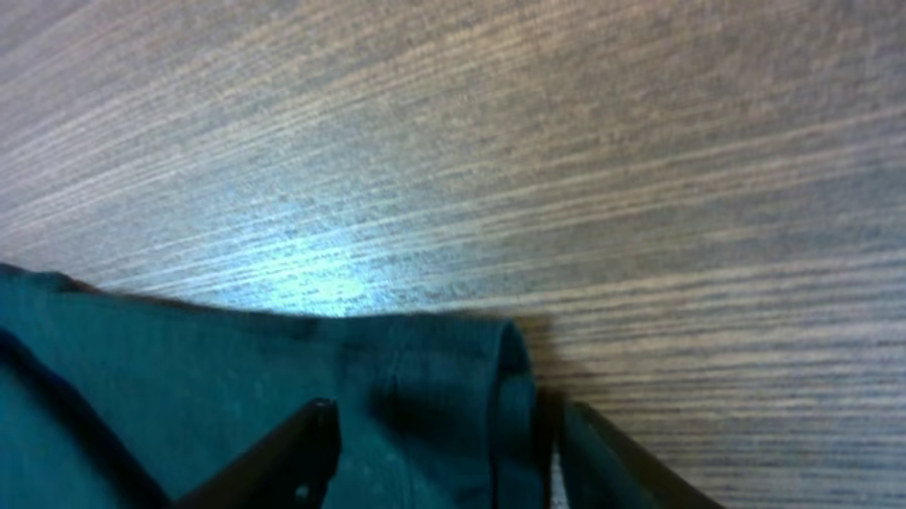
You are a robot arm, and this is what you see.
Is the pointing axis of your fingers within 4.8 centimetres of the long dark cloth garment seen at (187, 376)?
No

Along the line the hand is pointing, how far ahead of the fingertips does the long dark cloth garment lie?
3.9 centimetres

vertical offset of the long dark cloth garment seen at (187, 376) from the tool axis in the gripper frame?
Down by 2.2 centimetres

